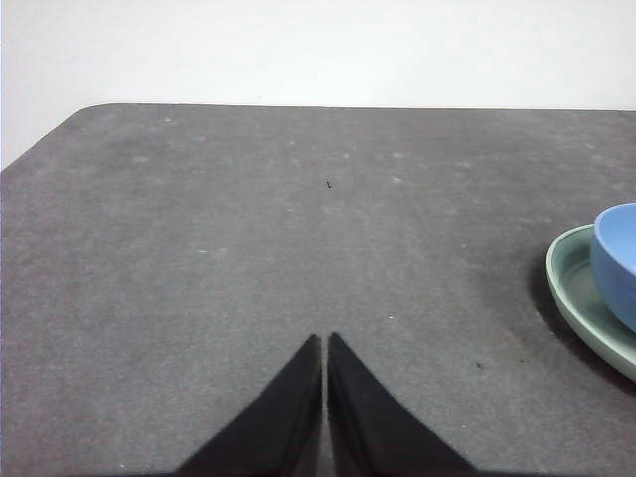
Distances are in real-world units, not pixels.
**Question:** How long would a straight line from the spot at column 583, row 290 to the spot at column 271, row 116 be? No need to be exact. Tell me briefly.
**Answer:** About 0.47 m, straight-line.

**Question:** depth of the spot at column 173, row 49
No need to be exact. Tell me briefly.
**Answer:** It's 0.64 m away.

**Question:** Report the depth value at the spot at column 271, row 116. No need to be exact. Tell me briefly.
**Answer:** Somewhere near 0.65 m.

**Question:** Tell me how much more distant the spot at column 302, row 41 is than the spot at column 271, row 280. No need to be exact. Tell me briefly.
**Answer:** Around 0.31 m, I think.

